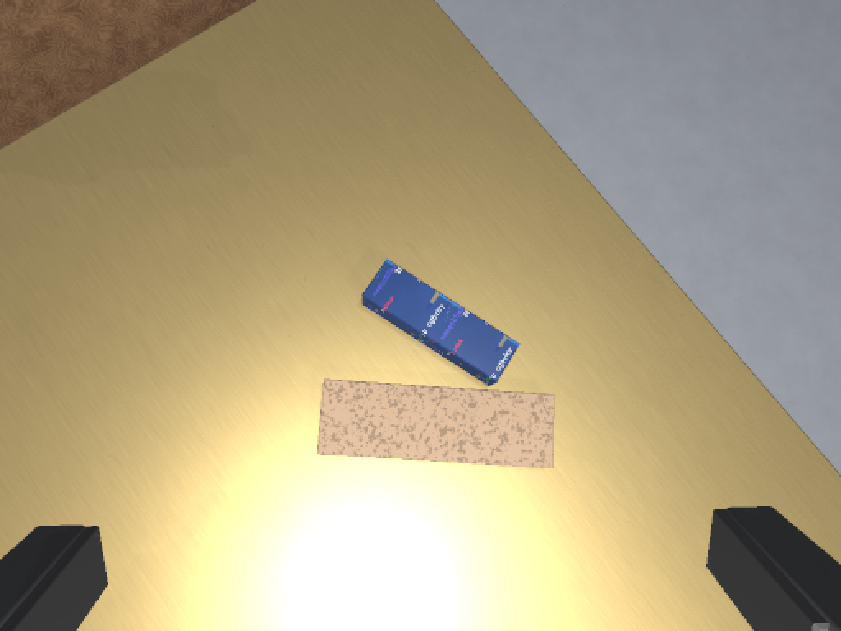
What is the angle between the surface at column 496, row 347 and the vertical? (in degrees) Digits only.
90

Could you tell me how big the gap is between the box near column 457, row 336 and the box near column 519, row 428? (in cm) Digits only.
0.4

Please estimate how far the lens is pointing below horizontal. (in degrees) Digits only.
77

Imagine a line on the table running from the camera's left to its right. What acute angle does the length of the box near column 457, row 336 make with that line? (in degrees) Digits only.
33

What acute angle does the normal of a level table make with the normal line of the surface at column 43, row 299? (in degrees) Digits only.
0

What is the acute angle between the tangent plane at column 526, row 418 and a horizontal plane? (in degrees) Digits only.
0

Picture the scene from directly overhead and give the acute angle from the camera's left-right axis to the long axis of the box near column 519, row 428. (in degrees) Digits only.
3

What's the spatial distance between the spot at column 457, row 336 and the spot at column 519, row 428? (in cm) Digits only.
7.1

